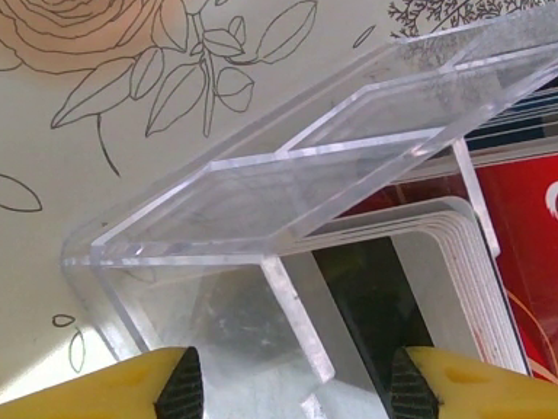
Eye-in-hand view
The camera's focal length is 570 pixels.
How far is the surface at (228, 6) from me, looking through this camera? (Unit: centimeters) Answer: about 11.5 cm
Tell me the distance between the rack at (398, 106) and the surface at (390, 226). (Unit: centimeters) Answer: about 2.9 cm
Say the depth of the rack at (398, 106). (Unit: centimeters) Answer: about 10.2 cm
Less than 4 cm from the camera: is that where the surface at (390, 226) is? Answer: no
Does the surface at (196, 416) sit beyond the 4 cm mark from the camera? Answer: yes
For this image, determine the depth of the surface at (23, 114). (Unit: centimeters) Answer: about 9.7 cm
